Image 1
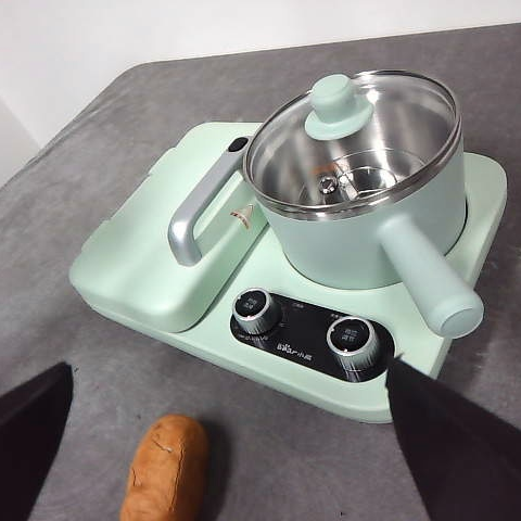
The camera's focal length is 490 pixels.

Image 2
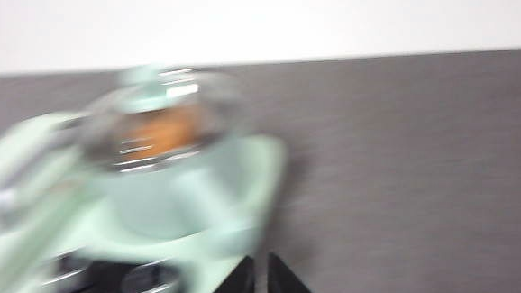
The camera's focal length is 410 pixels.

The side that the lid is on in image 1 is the right.
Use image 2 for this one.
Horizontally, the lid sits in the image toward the left.
